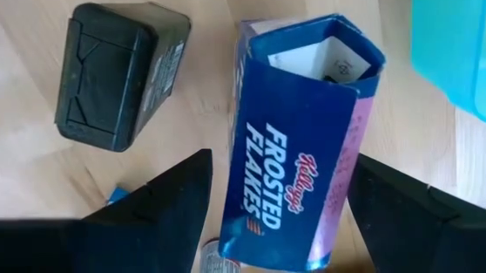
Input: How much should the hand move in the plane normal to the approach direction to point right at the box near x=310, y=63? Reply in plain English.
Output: Centering the claw on the box near x=310, y=63 means moving it 0.1 inches to the right and 1.7 inches up.
